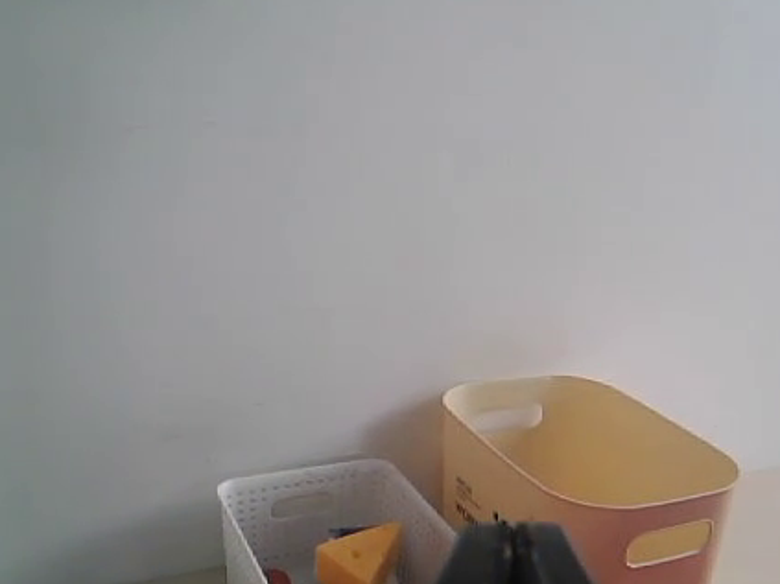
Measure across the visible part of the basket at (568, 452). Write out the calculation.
Real size: about 26.3 cm
Edge pixels: (445, 394), (711, 569)
Apparent size = sqrt((711 - 445)^2 + (569 - 394)^2) = 318 px
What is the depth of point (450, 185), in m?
0.740
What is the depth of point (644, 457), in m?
0.802
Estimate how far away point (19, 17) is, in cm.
56.2
